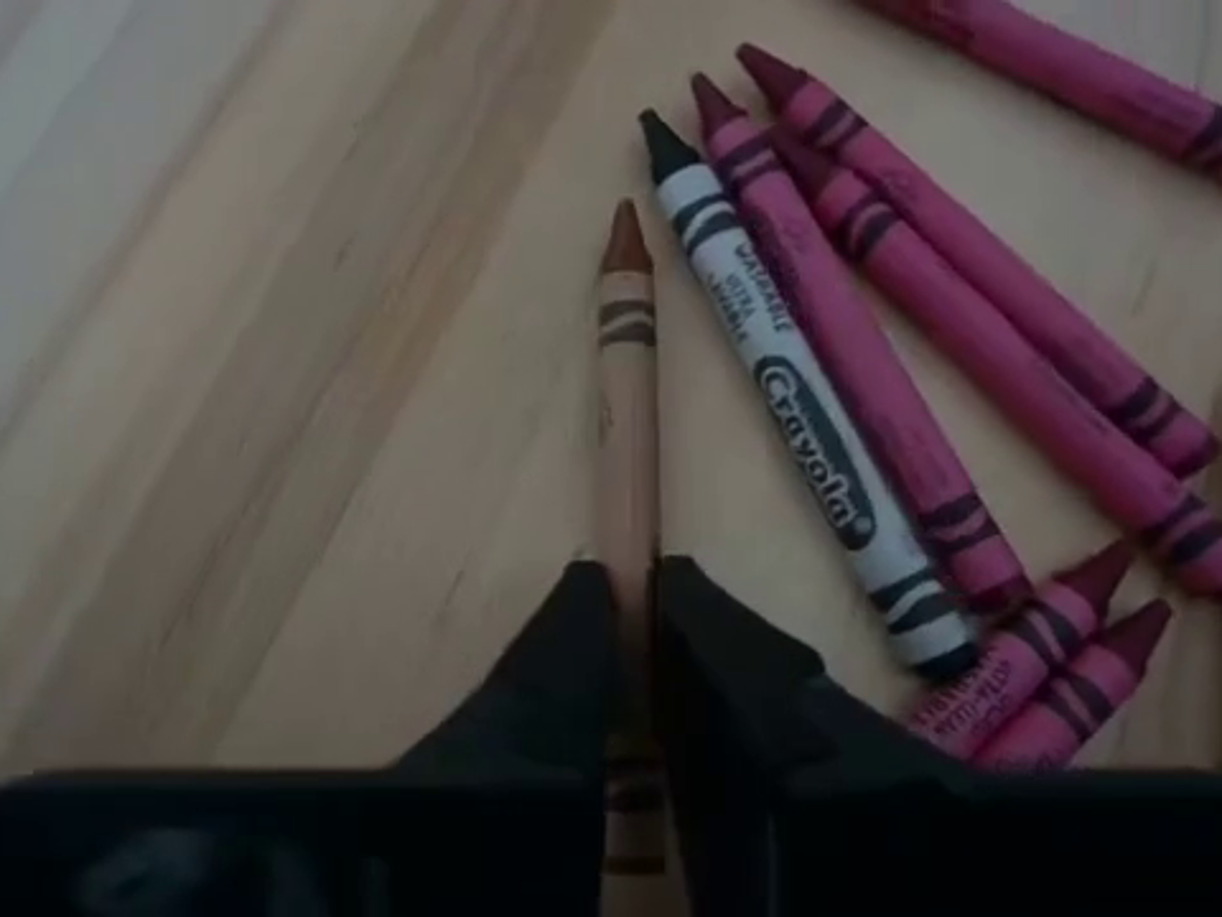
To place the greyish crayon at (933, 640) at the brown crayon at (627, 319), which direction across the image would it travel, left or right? left
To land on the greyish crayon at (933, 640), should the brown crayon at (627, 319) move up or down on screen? down
